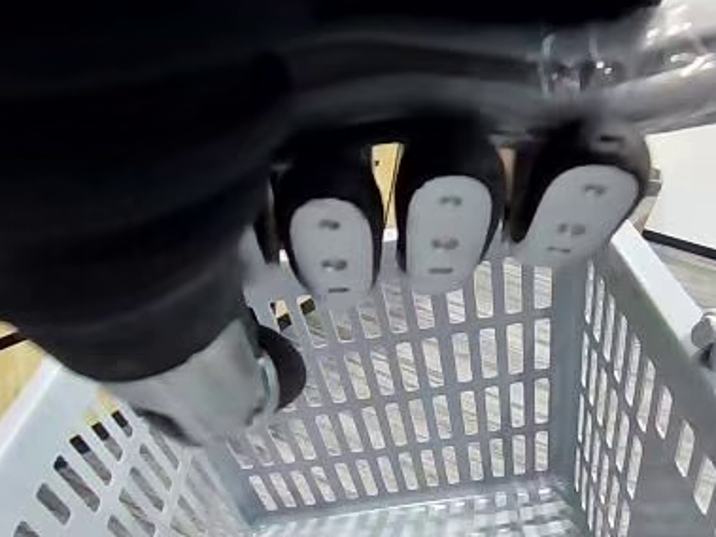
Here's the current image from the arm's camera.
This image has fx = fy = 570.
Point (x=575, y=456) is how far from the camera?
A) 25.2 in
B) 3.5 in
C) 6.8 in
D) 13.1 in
D
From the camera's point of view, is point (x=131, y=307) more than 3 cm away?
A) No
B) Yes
B
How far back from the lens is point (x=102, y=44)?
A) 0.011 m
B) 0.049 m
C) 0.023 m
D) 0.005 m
B
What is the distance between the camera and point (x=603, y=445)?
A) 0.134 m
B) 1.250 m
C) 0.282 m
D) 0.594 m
C
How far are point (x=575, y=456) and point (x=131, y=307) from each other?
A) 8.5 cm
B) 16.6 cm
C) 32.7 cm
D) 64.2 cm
C
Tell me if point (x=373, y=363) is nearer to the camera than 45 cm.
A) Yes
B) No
A
